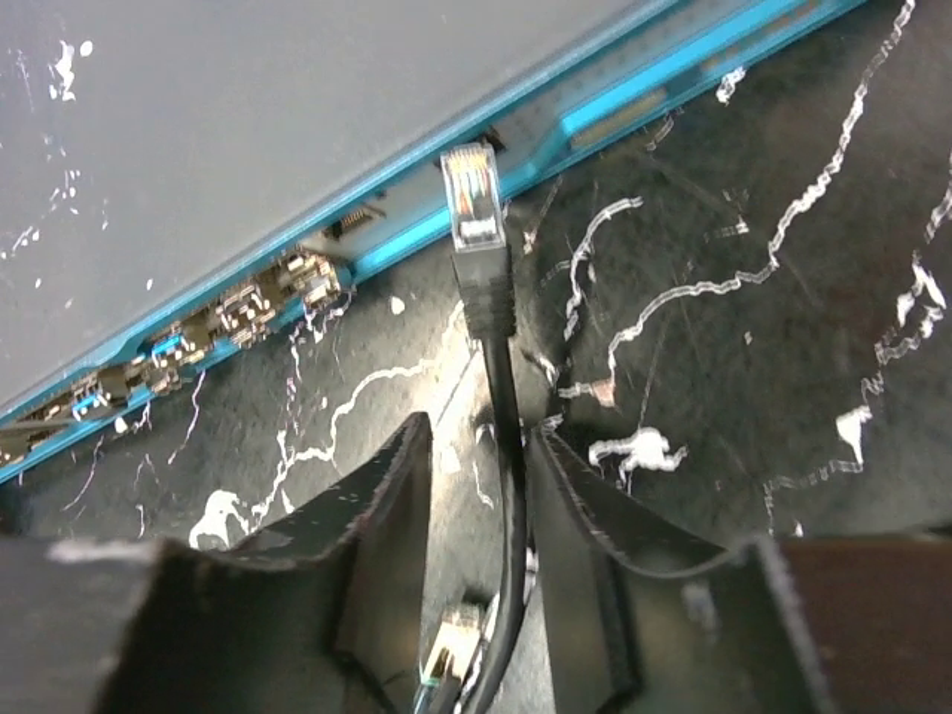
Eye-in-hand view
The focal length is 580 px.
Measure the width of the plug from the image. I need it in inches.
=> 0.4
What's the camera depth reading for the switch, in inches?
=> 5.7
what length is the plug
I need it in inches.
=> 1.6
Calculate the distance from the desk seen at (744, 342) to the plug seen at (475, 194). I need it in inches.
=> 3.0
